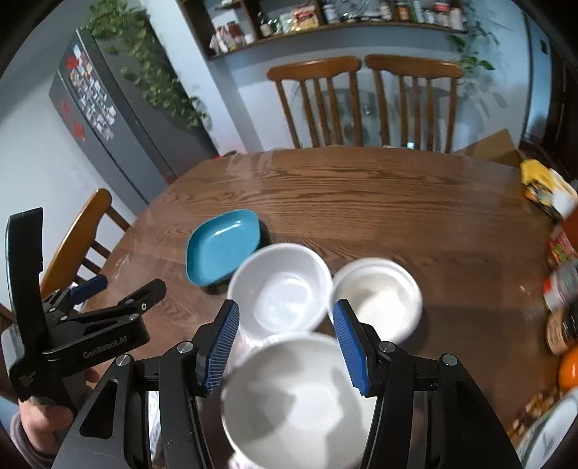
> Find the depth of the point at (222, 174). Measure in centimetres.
It's about 51.2 cm away.
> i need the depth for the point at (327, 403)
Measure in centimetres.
I'd say 18.3 cm.
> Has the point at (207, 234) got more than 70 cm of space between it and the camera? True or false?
false
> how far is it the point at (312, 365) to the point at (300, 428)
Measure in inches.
~3.0 in
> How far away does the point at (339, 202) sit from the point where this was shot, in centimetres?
The depth is 34.7 cm.
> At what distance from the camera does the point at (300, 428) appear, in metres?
About 0.174 m from the camera.
